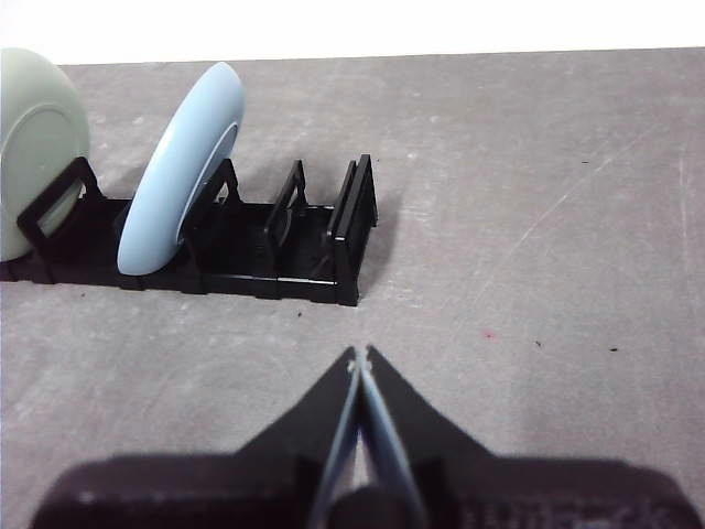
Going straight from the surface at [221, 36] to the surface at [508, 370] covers 71.6 centimeters.
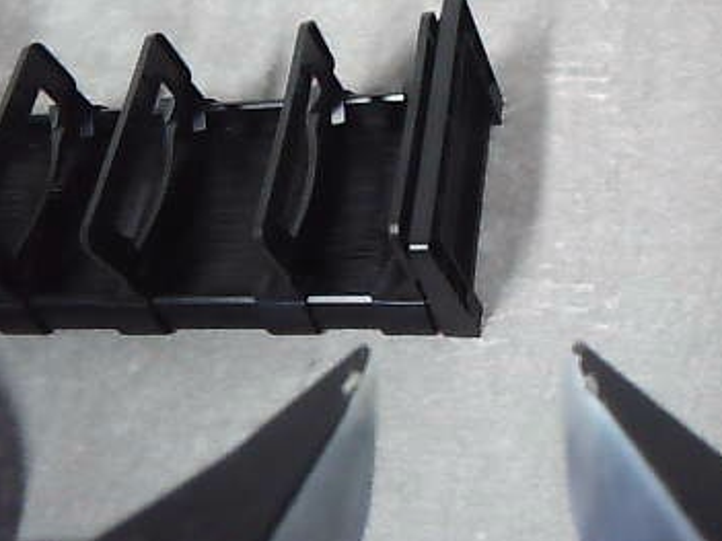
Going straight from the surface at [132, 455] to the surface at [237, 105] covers 16.3 centimeters.
